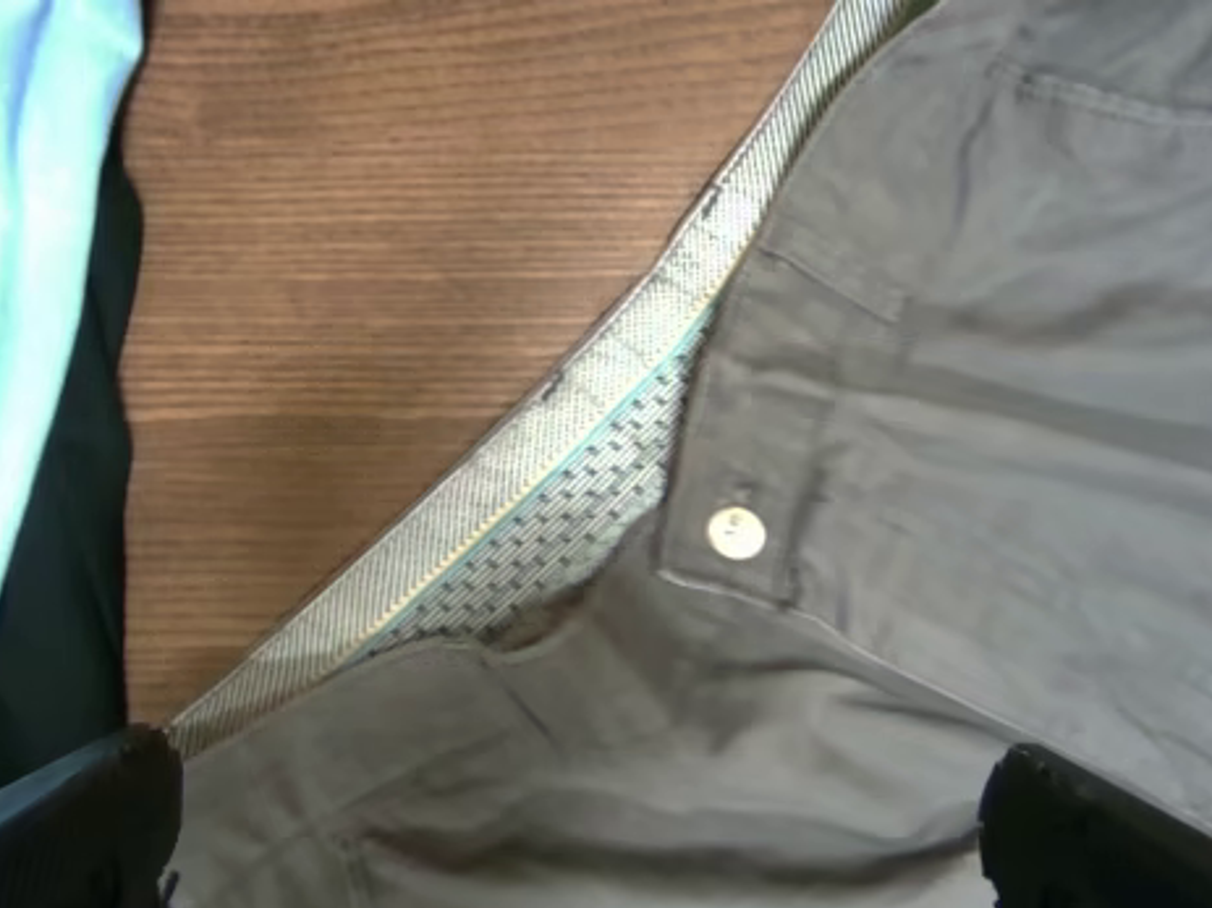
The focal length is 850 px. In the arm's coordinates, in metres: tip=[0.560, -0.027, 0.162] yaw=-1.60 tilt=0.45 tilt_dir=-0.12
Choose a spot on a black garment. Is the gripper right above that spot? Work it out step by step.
Black garment: at (40, 707)
Going straight down, the gripper lands at: (560, 579)
Error right in the image ≈ -0.150 m
Error up in the image ≈ -0.035 m
Image right, in the arm's axes = (cos(yaw), sin(yaw)) = (cos(-1.60), sin(-1.60)) = (-0.029, -1.000)
Image up, in the arm's axes = (-sin(yaw), cos(yaw)) = (1.000, -0.029)
Move = error right · image right + error up · image up = -0.150 · (-0.029, -1.000) + (-0.035) · (1.000, -0.029) = (-0.031, 0.151) m
Target = tip + move = (0.560, -0.027) + (-0.031, 0.151) = (0.529, 0.124) m
Distance to move = √((-0.031)² + 0.151²) = 0.154 m
Lined up (within 0.02 m)? 0.154 ≥ 0.02, so no
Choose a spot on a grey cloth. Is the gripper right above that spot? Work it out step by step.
Grey cloth: at (1058, 406)
Going straight down, the gripper lands at: (560, 579)
Error right in the image ≈ 0.154 m
Error up in the image ≈ 0.054 m
Image right, in the arm's axes = (cos(yaw), sin(yaw)) = (cos(-1.60), sin(-1.60)) = (-0.029, -1.000)
Image up, in the arm's axes = (-sin(yaw), cos(yaw)) = (1.000, -0.029)
Move = error right · image right + error up · image up = 0.154 · (-0.029, -1.000) + 0.054 · (1.000, -0.029) = (0.050, -0.156) m
Target = tip + move = (0.560, -0.027) + (0.050, -0.156) = (0.610, -0.183) m
Distance to move = √(0.050² + (-0.156)²) = 0.164 m
Lined up (within 0.02 m)? 0.164 ≥ 0.02, so no
